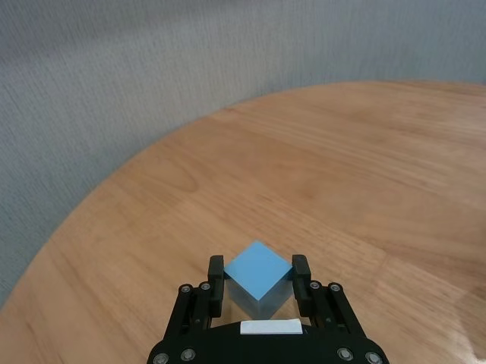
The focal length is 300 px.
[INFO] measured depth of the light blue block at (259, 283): 16.1 centimeters
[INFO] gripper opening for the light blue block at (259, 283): 3.9 centimeters
